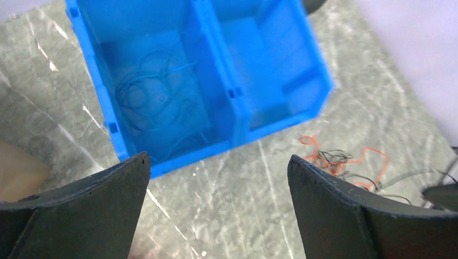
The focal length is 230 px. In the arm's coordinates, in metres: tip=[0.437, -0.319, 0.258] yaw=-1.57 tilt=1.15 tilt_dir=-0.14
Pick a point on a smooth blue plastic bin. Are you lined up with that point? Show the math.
Smooth blue plastic bin: pixel (209, 71)
Where the gripper would land if lowered vertically: (180, 176)
Offset right in the picture ≈ 0.022 m
Offset up in the picture ≈ 0.140 m
Picture right, in the arm's axes = (cos(yaw), sin(yaw)) = (cos(-1.57), sin(-1.57)) = (0.001, -1.000)
Picture up, in the arm's axes = (-sin(yaw), cos(yaw)) = (1.000, 0.001)
Move = offset right × picture right + offset up × picture up = 0.022 × (0.001, -1.000) + 0.140 × (1.000, 0.001) = (0.140, -0.022) m
Goal = tip + move = (0.437, -0.319) + (0.140, -0.022) = (0.577, -0.341) m
Length of the move = √(0.140² + (-0.022)²) = 0.142 m
Lined up (within 0.02 m)? 0.142 ≥ 0.02, so no
